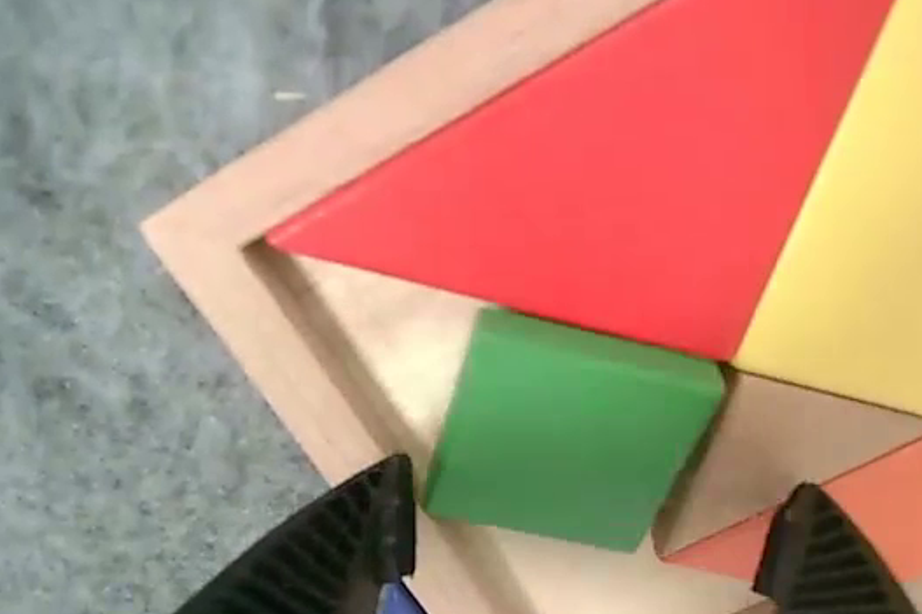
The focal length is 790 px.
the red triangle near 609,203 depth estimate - 4.4 in
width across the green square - 1.5 in
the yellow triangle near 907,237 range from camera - 4.5 in
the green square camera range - 4.8 in
